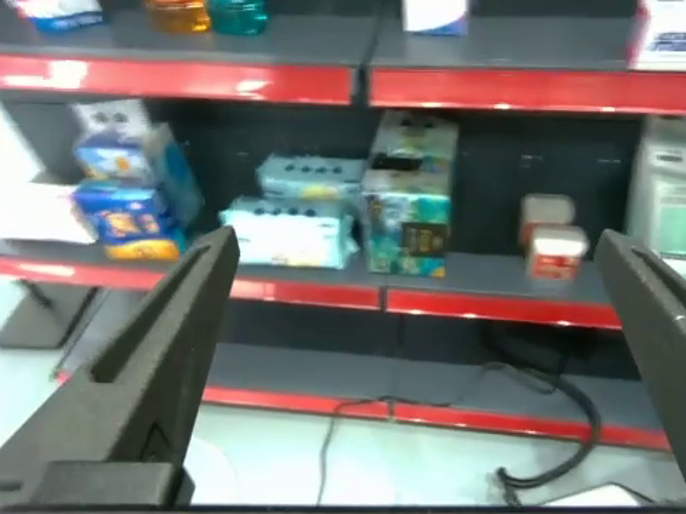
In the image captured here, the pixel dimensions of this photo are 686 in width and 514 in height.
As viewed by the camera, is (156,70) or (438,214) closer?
(156,70)

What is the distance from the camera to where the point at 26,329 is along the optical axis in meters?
1.39

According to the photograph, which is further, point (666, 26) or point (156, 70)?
point (156, 70)

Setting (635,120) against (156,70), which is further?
(635,120)

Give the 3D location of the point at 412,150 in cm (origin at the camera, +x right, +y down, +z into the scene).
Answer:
(11.5, -17.3, 75.2)

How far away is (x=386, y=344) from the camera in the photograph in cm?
112.3

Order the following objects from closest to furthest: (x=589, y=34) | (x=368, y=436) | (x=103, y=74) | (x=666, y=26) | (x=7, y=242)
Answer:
(x=666, y=26), (x=589, y=34), (x=103, y=74), (x=7, y=242), (x=368, y=436)

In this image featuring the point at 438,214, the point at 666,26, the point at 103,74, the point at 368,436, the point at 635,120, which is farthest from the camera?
the point at 368,436

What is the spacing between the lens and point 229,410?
1.18m

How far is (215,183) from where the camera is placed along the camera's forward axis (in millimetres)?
1035

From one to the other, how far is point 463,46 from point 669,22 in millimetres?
206

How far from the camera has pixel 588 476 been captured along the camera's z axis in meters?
1.01

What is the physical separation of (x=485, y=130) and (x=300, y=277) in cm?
43.8

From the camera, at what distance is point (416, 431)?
1.11m

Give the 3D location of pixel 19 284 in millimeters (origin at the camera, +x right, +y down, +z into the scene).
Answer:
(-962, 84, 1485)

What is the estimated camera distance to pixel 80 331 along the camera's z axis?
124.1 centimetres

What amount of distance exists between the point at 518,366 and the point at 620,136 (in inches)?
21.47

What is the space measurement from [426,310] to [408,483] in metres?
0.50

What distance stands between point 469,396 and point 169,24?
2.929 feet

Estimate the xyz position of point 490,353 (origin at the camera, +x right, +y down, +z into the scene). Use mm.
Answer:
(356, 231, 1081)

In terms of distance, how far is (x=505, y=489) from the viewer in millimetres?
1008

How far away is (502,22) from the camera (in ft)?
1.86

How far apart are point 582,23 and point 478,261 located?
40.9cm
